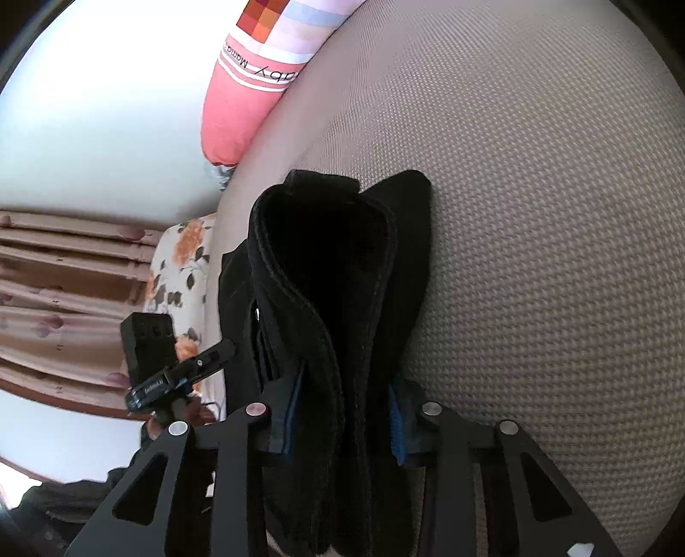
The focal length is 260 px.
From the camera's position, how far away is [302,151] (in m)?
0.251

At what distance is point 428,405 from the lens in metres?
0.077

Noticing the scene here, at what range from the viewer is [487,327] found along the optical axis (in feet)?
0.272

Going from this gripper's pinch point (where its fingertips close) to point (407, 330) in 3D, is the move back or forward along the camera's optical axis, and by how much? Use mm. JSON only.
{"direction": "back", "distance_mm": 26}

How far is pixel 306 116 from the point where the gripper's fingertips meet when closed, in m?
0.283

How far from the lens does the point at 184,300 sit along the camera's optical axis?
29.18 inches

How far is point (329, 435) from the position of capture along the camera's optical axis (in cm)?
8.4

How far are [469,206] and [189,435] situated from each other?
0.129 m

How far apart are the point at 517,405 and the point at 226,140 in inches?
26.17

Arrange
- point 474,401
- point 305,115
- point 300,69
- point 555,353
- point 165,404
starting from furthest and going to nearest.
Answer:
point 300,69, point 305,115, point 165,404, point 474,401, point 555,353

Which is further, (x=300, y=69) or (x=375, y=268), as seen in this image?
(x=300, y=69)

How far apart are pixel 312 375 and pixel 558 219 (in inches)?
4.08

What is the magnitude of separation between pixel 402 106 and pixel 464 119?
54mm

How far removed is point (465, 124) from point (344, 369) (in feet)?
0.397

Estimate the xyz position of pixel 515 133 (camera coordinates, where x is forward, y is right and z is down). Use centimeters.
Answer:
(7.6, 7.2, -6.5)

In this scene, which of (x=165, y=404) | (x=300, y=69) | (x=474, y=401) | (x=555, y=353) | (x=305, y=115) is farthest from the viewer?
(x=300, y=69)

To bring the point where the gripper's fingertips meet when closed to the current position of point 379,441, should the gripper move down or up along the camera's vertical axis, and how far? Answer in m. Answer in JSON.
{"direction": "down", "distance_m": 0.018}

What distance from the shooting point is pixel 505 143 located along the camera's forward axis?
8.0 cm

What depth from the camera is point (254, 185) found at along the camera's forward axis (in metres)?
0.404

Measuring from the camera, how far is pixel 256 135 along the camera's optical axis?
1.595 feet

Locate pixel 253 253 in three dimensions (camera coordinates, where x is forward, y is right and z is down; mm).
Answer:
(83, -28, -12)

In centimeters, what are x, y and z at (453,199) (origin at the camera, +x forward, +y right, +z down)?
(10.2, 4.9, -3.9)

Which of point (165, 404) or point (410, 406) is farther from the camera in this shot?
point (165, 404)

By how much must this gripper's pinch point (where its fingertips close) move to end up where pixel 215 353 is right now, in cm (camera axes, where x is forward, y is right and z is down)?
(9.9, -12.1, 2.3)

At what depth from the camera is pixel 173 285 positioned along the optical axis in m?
0.777

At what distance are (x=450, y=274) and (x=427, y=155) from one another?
0.064 m

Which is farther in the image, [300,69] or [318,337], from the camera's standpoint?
[300,69]
